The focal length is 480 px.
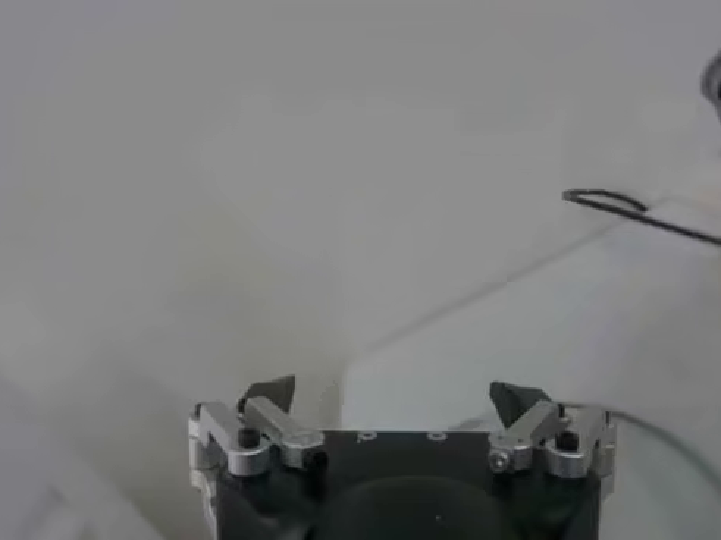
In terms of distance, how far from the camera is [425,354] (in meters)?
0.584

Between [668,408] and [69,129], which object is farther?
[69,129]

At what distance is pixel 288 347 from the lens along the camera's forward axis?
2.135 ft

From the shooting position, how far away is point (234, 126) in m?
0.550

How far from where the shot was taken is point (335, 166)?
57.1 cm

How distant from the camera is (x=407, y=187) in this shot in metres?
0.583

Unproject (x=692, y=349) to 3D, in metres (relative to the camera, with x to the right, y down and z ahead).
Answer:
(0.272, 0.065, 0.388)

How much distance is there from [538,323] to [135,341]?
20.01 inches

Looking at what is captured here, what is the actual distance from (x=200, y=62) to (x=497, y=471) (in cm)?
52.0

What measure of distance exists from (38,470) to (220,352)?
23.2cm

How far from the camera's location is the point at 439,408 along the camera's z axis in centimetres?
48.7

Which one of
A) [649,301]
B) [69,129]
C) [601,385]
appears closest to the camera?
[601,385]

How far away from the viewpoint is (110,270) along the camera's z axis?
608mm

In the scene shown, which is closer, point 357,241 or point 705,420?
point 705,420

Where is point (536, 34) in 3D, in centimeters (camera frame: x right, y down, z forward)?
(19.3, -25.8, 52.5)

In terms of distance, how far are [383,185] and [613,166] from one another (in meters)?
0.281

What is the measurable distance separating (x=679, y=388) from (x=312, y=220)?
1.346 ft

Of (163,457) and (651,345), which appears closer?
(651,345)

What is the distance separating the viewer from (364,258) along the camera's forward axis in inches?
24.11

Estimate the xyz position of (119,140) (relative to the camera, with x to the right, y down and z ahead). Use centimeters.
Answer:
(-27.3, -14.7, 54.8)

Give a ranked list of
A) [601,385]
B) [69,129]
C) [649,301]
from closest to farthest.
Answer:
[601,385] → [649,301] → [69,129]

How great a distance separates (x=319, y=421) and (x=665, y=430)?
0.454 m

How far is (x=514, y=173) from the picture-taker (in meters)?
0.580
